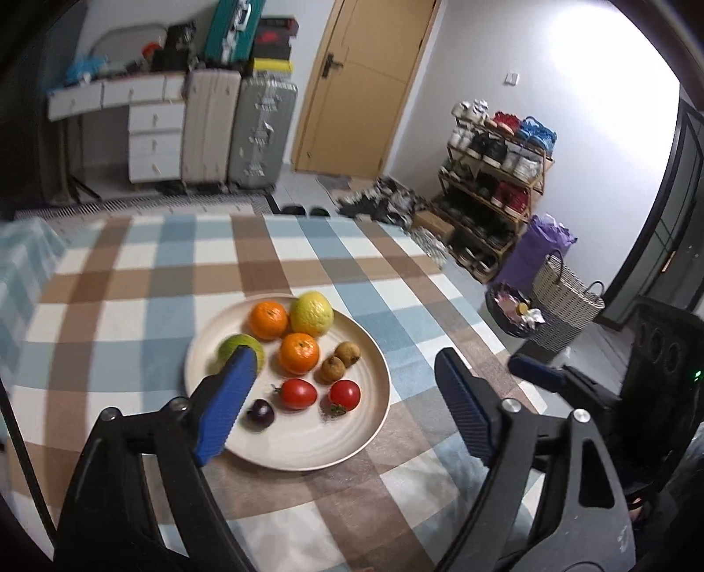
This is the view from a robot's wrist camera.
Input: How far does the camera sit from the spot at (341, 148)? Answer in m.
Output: 2.227 metres
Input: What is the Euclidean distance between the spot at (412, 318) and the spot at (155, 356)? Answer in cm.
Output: 33.7 centimetres
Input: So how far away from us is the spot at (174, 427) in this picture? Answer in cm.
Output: 6.0 centimetres
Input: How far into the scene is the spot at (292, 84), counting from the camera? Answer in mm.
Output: 1286 millimetres
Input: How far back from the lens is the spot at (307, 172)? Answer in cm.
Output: 223.9 centimetres
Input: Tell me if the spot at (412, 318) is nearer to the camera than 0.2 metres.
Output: Nope
